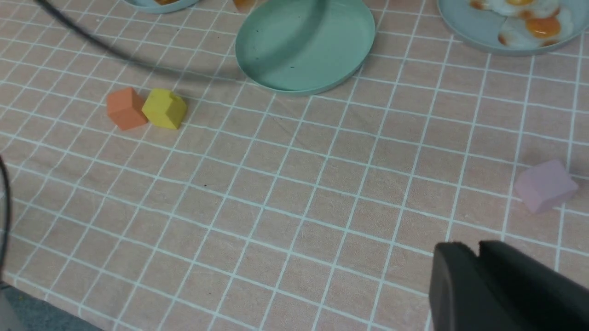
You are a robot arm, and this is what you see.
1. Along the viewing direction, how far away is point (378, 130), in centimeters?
The camera is 48.0 centimeters from point (378, 130).
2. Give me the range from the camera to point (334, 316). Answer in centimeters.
Somewhere near 39.0 centimeters.
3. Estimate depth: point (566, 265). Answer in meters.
Estimated at 0.373 meters.
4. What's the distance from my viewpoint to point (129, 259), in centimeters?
The depth is 45.8 centimeters.
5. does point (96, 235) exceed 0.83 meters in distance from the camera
No
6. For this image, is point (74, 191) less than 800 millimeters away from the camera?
Yes
